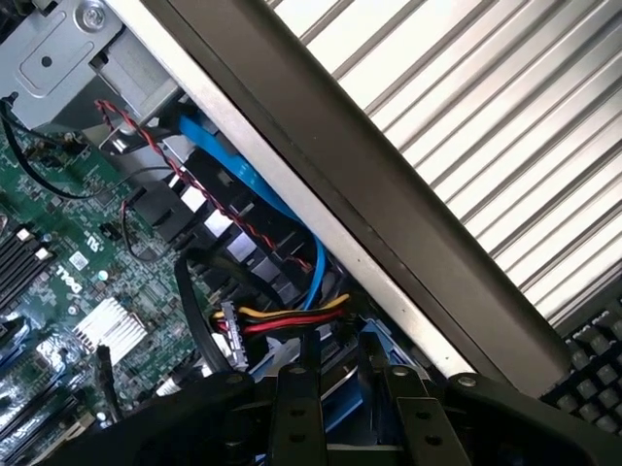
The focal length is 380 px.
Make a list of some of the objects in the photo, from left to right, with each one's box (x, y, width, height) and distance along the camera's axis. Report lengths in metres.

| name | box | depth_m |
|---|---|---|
| green motherboard | [0, 135, 194, 327] | 0.317 |
| black cable | [0, 102, 170, 99] | 0.286 |
| silver heat sink | [73, 298, 74, 68] | 0.312 |
| black cable | [96, 346, 28, 76] | 0.260 |
| black cable | [174, 250, 57, 123] | 0.148 |
| blue flat cable | [180, 116, 147, 194] | 0.161 |
| ribbed silver metal panel | [269, 0, 353, 319] | 0.323 |
| blue plastic part | [325, 377, 38, 55] | 0.213 |
| black keyboard | [542, 281, 80, 155] | 0.298 |

